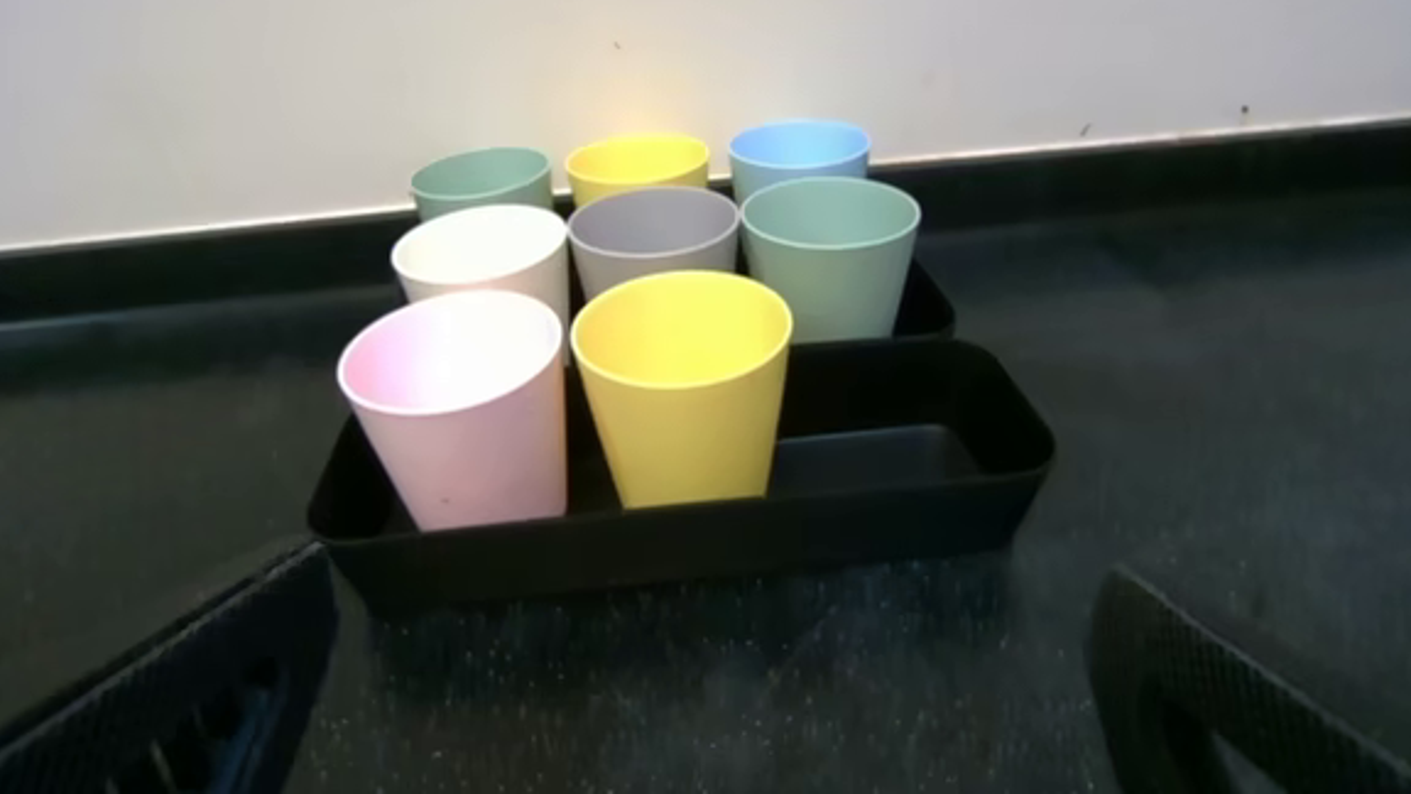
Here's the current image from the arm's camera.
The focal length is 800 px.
Query: width of the green cup at <829, 226>? Give it in millimetres.
Result: ~67 millimetres.
Query: Grasp planning: width of the yellow cup at <682, 332>? Give it in millimetres.
Result: ~62 millimetres.
Query: Can you estimate how wide the pink cup at <449, 366> actually is? Give it in millimetres.
Result: ~65 millimetres.
Query: If you measured straight from the yellow cup at <682, 332> to the black tray at <917, 447> with a ruler, what would you get? Give it in millimetres.
Result: ~121 millimetres.
